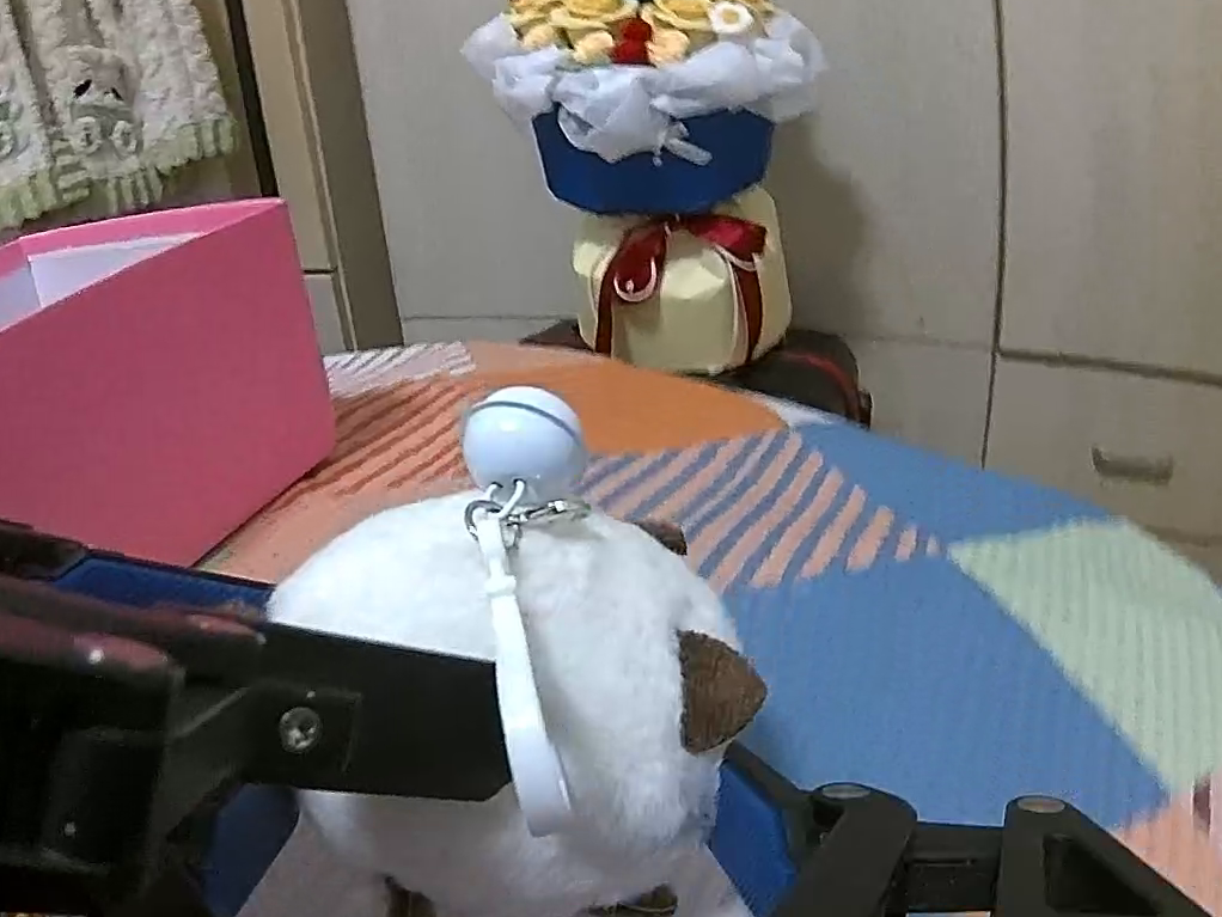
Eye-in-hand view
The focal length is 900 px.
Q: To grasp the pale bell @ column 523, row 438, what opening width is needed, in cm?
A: I'd say 1.9 centimetres.
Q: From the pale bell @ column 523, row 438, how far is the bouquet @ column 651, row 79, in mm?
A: It's about 549 millimetres.
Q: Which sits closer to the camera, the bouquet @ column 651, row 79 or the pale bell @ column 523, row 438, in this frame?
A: The pale bell is the nearer one.
